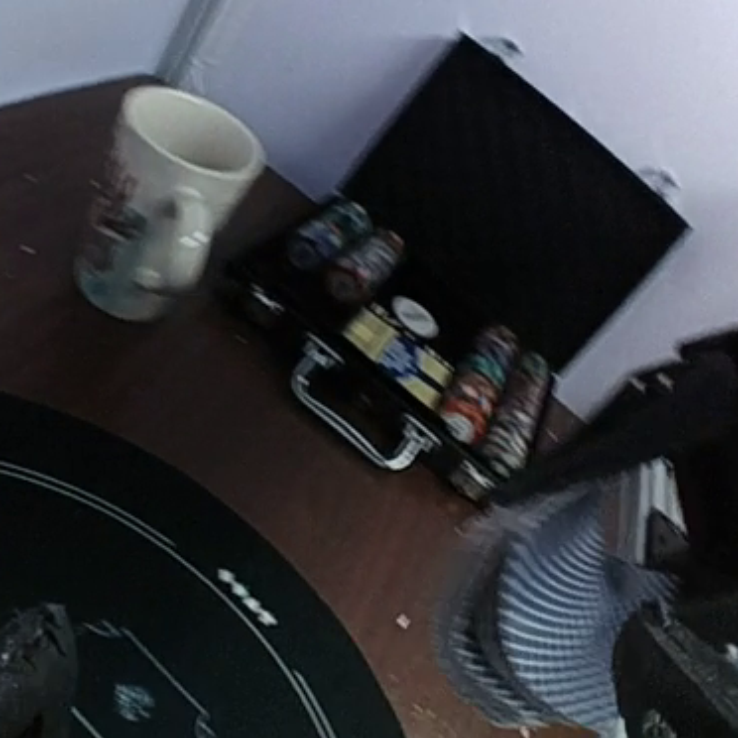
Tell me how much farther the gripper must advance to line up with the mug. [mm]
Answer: About 301 mm
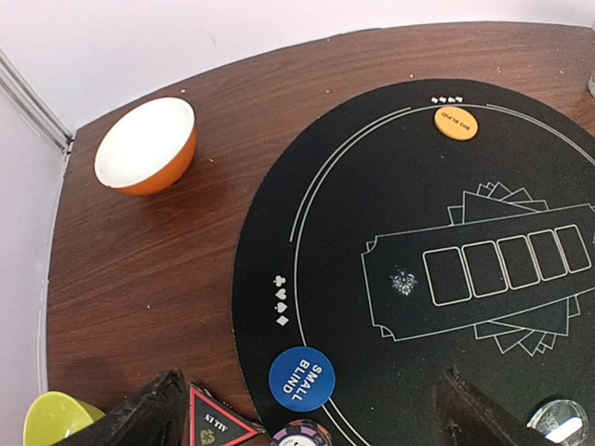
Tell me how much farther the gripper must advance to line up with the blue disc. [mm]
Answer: About 82 mm
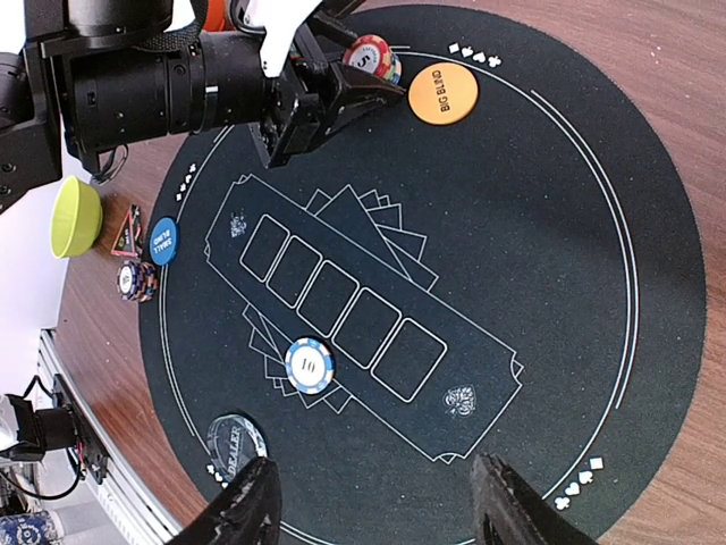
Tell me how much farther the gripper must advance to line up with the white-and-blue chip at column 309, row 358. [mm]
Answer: About 155 mm
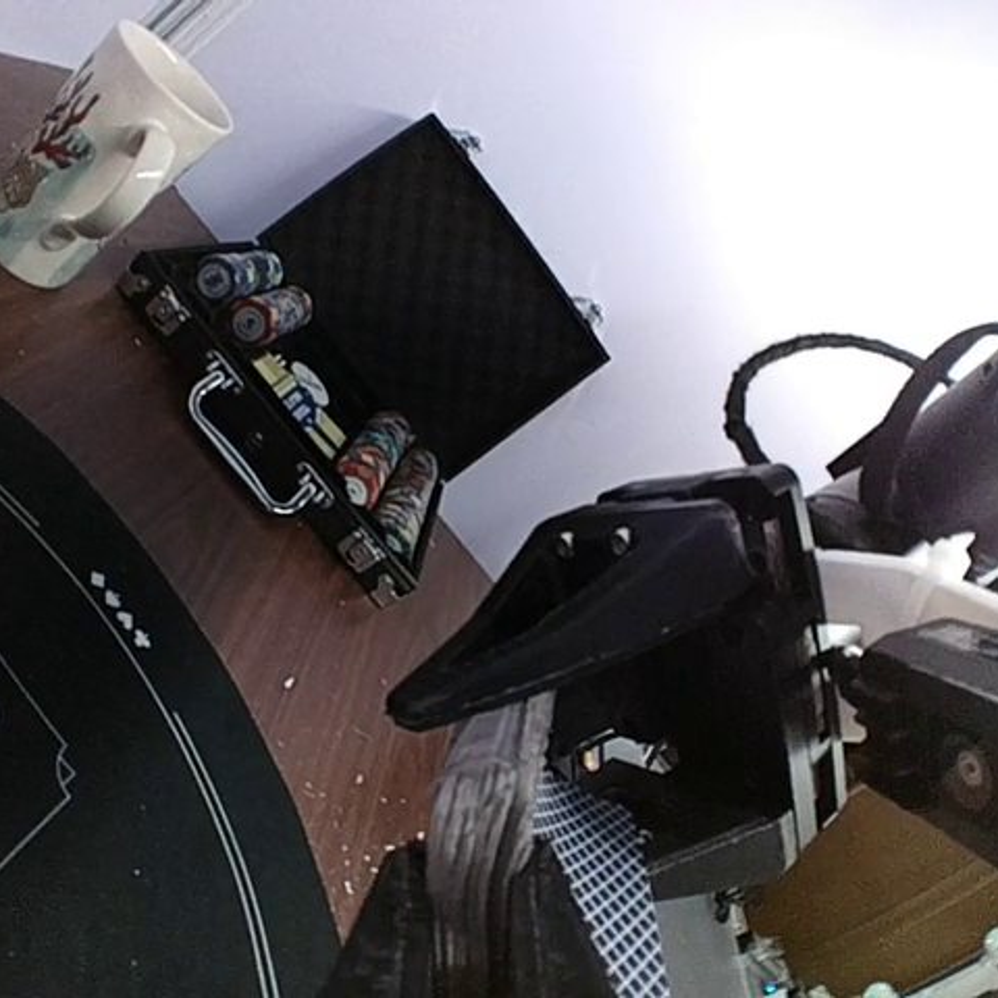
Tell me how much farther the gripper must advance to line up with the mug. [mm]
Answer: About 266 mm
